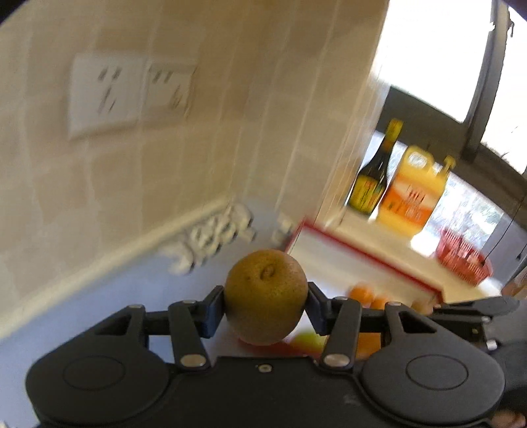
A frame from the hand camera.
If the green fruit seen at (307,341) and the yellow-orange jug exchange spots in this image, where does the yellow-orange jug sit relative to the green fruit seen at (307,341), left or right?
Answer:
left
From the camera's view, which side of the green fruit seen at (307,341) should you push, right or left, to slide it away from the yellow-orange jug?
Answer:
right
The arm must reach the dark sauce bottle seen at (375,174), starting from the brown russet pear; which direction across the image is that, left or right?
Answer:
right
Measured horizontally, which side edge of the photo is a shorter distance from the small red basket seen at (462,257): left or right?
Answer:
right
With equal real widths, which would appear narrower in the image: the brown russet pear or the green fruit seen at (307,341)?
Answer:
the green fruit
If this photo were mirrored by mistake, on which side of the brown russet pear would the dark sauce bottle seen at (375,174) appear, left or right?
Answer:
left
